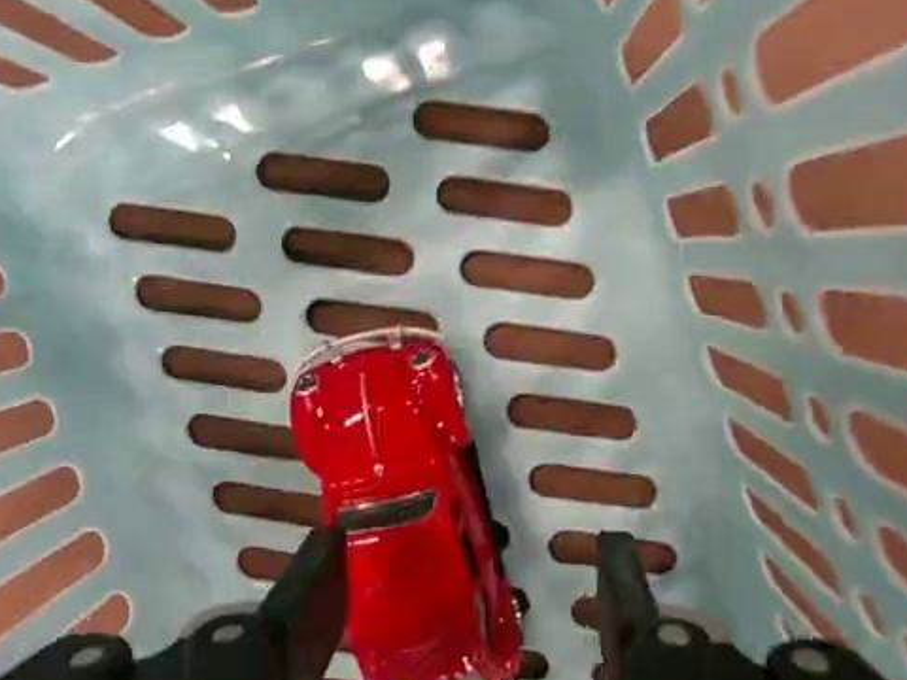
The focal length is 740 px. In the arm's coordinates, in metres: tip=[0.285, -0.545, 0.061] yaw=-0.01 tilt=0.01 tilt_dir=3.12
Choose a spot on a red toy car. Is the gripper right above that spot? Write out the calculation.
Red toy car: pixel (401, 526)
Going straight down, the gripper lands at: (485, 499)
Error right in the image ≈ -0.020 m
Error up in the image ≈ -0.001 m
Image right, in the arm's axes = (cos(yaw), sin(yaw)) = (cos(-0.01), sin(-0.01)) = (1.000, -0.010)
Image up, in the arm's axes = (-sin(yaw), cos(yaw)) = (0.010, 1.000)
Move = error right × image right + error up × image up = -0.020 × (1.000, -0.010) + (-0.001) × (0.010, 1.000) = (-0.020, -0.001) m
New position = tip + move = (0.285, -0.545) + (-0.020, -0.001) = (0.265, -0.546) m
Length of the move = √((-0.020)² + (-0.001)²) = 0.02002 m
Lined up (within 0.02 m)? 0.02002 ≥ 0.02, so no
